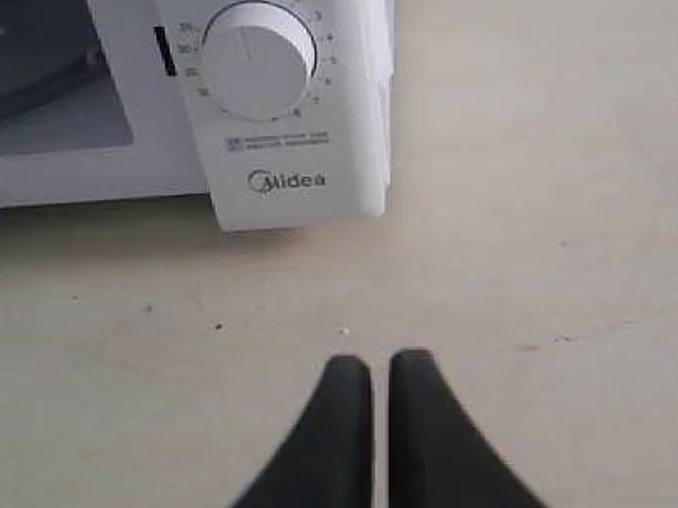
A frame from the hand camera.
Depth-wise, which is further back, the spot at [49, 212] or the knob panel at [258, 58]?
the spot at [49, 212]
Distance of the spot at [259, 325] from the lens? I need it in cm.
~38.2 centimeters
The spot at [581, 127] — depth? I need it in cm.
~47.0 centimeters
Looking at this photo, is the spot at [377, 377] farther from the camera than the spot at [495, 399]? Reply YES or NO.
NO
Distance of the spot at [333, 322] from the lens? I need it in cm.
~37.8 centimeters
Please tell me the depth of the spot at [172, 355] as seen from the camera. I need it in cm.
~37.5 centimeters
